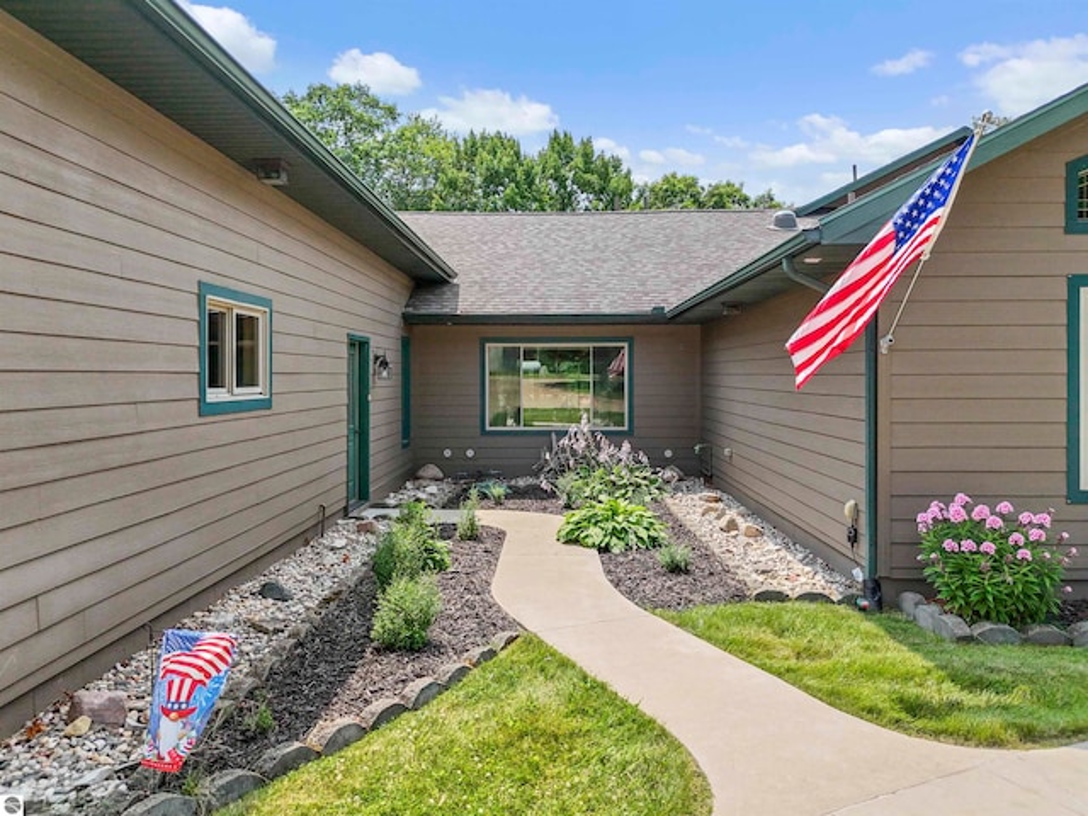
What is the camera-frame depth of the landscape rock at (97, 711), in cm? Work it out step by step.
Opposite edges: (69, 704), (128, 712)
Physical span parallel to the image plane ≈ 26.7 cm
Apparent span = sqrt((128 - 69)^2 + (712 - 704)^2) = 60 px
Focal length ≈ 730 px
Depth = focal length * physical span / apparent span = 730 * 26.7 / 60 = 324.9 cm
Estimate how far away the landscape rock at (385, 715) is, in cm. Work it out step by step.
Opposite edges: (362, 723), (401, 700)
Physical span parallel to the image plane ≈ 20.3 cm
Apparent span = sqrt((401 - 362)^2 + (723 - 700)^2) = 45 px
Depth = focal length * physical span / apparent span = 730 * 20.3 / 45 = 329.3 cm
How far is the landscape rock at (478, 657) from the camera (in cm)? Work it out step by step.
Opposite edges: (465, 663), (493, 648)
Physical span parallel to the image plane ≈ 17.7 cm
Apparent span = sqrt((493 - 465)^2 + (663 - 648)^2) = 32 px
Depth = focal length * physical span / apparent span = 730 * 17.7 / 32 = 403.8 cm
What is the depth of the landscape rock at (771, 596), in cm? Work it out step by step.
Opposite edges: (751, 597), (790, 597)
Physical span parallel to the image plane ≈ 28.4 cm
Apparent span = 790 - 751 = 39 px
Depth = focal length * physical span / apparent span = 730 * 28.4 / 39 = 531.6 cm
